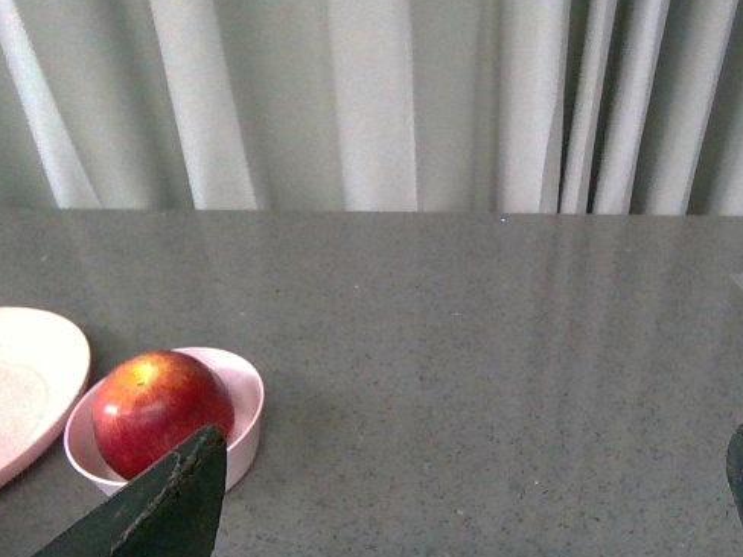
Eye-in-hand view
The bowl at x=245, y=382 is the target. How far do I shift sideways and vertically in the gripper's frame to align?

The sideways and vertical offset from the gripper's axis to the bowl at x=245, y=382 is 0.132 metres to the left and 0.182 metres down.

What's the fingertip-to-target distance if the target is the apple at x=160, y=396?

Distance from the claw tips to the apple at x=160, y=396 is estimated at 0.289 metres.

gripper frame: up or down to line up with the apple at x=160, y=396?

To aim directly at the apple at x=160, y=396, the end effector must shift, in its own frame, down.

